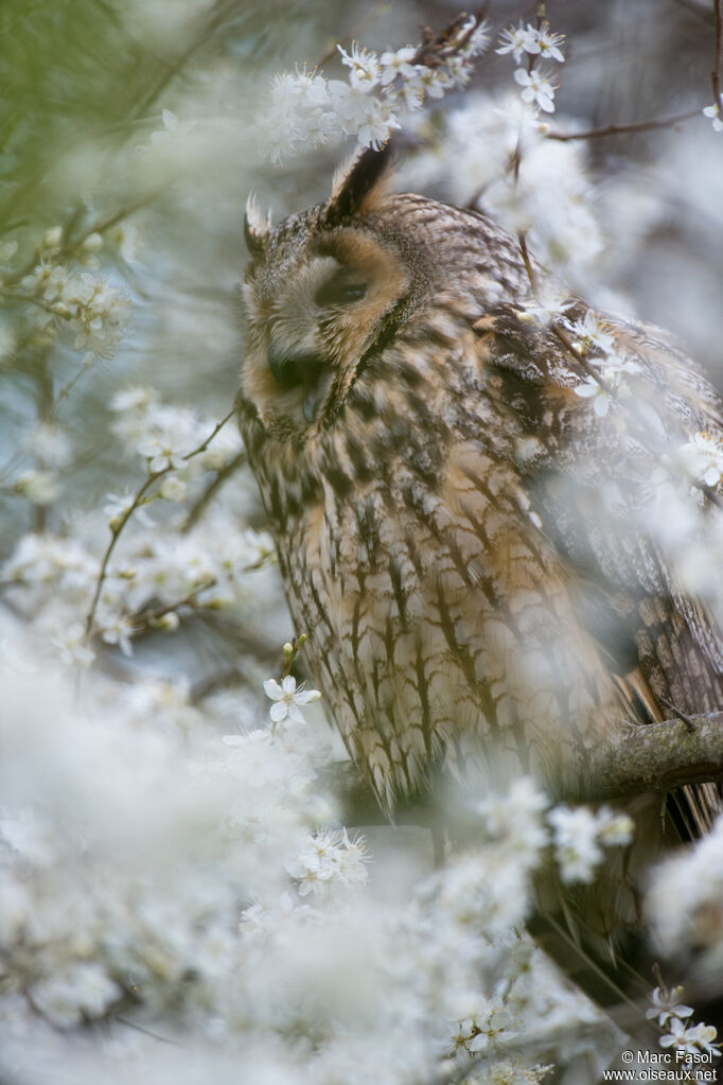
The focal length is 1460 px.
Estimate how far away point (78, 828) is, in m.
0.473
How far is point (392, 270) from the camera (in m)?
0.530
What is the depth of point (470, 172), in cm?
53.3
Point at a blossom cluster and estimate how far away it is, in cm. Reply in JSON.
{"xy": [368, 92], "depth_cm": 47.8}
